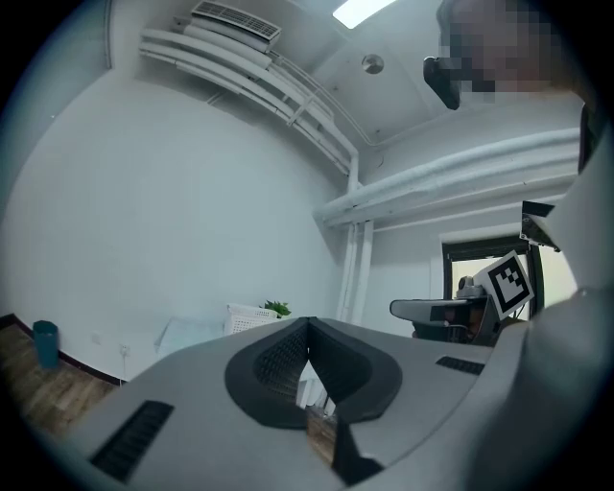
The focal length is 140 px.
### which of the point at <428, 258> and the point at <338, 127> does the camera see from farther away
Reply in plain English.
That's the point at <338, 127>.

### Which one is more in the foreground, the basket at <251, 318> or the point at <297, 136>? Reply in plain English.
I'd say the basket at <251, 318>.

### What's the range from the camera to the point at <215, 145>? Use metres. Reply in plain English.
Around 1.03 m.

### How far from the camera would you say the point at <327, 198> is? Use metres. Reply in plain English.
That's 1.87 m.

